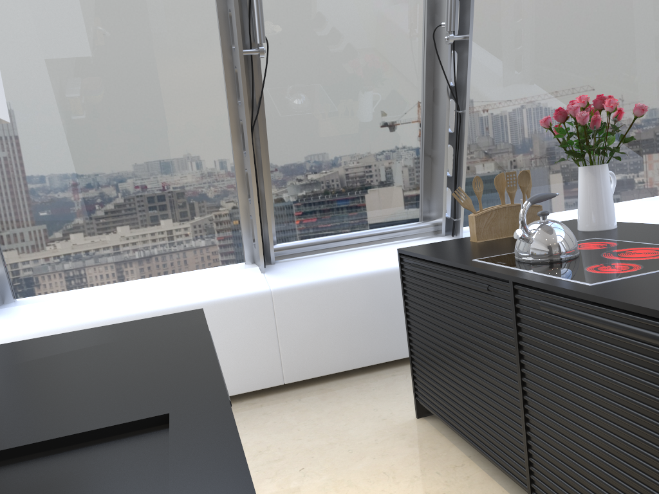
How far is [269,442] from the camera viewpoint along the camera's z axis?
2.77 meters

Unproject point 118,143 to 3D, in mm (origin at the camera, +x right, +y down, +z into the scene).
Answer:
(-1213, -598, 3284)

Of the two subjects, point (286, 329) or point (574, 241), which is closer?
point (574, 241)

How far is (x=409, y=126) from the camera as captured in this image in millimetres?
3769

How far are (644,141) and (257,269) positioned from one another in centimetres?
313

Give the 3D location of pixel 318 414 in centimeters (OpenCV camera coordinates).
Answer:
(-6, 89, 303)

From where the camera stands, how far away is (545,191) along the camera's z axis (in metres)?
4.28

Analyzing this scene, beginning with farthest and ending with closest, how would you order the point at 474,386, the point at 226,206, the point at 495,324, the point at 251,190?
the point at 226,206, the point at 251,190, the point at 474,386, the point at 495,324

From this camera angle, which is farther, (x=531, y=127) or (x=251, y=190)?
(x=531, y=127)

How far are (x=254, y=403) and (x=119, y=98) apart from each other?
1891 mm

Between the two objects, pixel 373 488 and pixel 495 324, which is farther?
pixel 373 488

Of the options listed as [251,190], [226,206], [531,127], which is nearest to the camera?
[251,190]

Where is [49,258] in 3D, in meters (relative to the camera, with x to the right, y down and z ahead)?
(-1.67, 0.07, 3.40)

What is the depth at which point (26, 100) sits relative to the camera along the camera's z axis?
307 cm

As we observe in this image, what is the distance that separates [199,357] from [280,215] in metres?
2.43

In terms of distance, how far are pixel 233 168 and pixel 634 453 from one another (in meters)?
2.70

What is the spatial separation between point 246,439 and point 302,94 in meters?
2.01

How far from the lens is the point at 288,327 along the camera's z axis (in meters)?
3.36

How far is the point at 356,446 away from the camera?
262 cm

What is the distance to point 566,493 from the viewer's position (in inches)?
67.9

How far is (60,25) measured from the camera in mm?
2988

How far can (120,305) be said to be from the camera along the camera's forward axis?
3212mm

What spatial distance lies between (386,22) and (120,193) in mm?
1910
